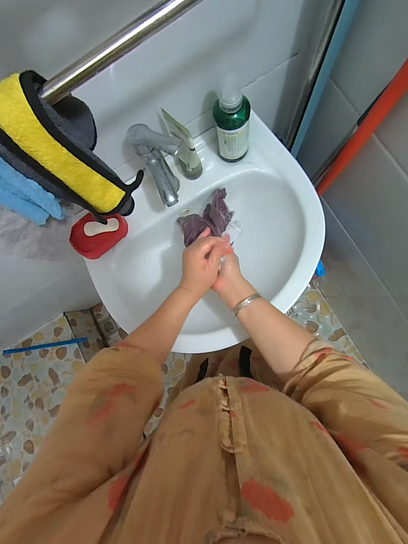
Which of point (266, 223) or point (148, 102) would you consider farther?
point (266, 223)

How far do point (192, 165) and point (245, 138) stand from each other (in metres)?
0.13

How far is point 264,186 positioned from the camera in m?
0.60

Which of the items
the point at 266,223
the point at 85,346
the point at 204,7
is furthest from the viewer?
the point at 85,346

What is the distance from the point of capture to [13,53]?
0.28 m

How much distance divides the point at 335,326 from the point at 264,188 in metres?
0.99

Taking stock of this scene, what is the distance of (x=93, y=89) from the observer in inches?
16.41

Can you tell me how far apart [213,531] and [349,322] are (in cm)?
130.3

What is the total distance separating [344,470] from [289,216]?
0.49 meters

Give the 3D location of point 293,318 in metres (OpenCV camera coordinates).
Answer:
(0.501, 0.259, 1.324)

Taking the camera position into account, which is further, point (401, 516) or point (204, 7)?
point (204, 7)

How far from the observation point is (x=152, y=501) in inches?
7.06

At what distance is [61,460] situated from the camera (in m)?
0.21

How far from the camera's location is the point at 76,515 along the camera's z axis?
0.559 ft

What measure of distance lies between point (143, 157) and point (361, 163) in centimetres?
48.0

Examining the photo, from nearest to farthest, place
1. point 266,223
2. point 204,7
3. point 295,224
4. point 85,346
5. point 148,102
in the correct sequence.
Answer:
point 204,7 < point 148,102 < point 295,224 < point 266,223 < point 85,346

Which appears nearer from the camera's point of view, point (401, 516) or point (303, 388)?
point (401, 516)

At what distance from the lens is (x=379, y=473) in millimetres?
177

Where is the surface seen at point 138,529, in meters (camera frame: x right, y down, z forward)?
(-0.045, 0.177, 0.162)

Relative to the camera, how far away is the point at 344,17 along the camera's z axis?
359 mm

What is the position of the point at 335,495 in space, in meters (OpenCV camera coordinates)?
(0.096, 0.163, 0.172)

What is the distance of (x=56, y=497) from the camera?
17.7cm

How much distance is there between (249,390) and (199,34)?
1.926ft
